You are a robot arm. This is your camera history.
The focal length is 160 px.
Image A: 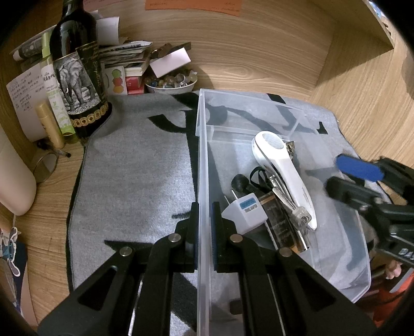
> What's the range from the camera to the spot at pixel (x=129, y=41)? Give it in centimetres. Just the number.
21.5
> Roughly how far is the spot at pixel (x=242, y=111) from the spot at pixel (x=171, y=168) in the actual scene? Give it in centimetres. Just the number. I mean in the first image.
12.1
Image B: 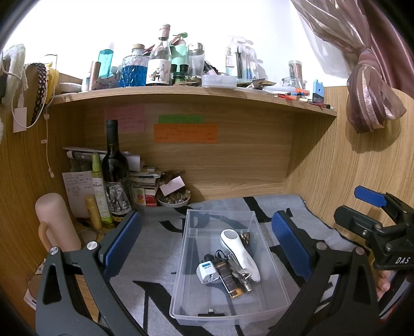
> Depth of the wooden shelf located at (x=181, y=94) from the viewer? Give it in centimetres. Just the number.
27.2
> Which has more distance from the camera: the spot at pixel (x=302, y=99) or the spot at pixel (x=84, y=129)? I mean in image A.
spot at pixel (x=302, y=99)
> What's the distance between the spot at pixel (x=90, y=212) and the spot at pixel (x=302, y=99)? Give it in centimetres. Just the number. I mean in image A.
62.4
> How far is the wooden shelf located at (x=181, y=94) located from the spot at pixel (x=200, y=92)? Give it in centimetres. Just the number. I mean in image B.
3.5
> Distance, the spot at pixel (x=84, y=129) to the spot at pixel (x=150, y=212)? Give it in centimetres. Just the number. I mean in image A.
15.7
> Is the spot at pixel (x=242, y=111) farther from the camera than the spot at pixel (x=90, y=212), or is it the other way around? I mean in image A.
spot at pixel (x=242, y=111)
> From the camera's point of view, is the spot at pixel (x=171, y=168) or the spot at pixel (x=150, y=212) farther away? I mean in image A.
spot at pixel (x=171, y=168)
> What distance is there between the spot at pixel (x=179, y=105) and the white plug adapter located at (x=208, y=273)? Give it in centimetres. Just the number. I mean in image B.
45.4
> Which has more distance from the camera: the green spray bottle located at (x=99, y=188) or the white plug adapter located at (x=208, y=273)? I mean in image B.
green spray bottle
